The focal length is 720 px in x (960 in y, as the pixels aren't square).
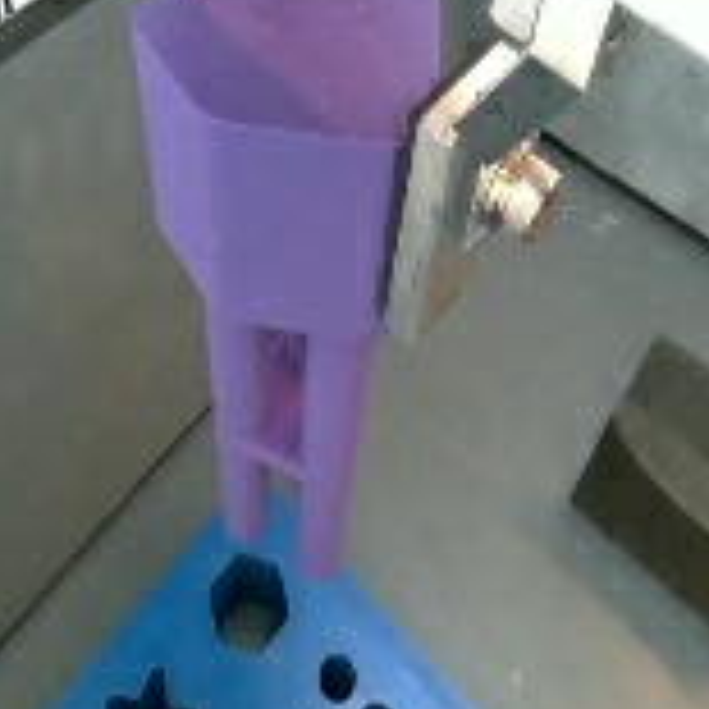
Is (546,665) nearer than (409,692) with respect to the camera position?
No

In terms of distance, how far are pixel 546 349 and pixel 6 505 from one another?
37.6cm

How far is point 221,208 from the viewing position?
136mm

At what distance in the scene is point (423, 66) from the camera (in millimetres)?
136

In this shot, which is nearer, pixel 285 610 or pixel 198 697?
pixel 198 697

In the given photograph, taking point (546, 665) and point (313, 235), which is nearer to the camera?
point (313, 235)

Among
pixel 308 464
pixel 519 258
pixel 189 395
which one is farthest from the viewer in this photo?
pixel 519 258

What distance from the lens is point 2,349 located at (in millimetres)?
395

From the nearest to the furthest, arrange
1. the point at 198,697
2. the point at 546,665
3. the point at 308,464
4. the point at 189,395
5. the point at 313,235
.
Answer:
the point at 313,235
the point at 308,464
the point at 198,697
the point at 546,665
the point at 189,395

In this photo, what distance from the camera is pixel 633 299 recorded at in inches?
22.42

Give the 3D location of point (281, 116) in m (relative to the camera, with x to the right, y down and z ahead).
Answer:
(-0.013, -0.031, 0.125)

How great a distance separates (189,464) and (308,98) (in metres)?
0.367

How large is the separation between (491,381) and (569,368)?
0.190 ft

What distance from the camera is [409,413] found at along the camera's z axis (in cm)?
50.3

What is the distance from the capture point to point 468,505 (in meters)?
0.475

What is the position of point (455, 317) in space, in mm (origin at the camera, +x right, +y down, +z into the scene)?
(74, -21, 547)

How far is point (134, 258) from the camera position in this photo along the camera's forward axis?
1.466 feet

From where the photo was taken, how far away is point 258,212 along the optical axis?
0.136 m

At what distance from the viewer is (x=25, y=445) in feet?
1.330

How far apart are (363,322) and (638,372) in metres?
0.433

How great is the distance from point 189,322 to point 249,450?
0.913 ft

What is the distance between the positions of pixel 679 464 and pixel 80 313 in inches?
15.48

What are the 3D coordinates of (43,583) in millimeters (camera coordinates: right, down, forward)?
(-187, 104, 414)
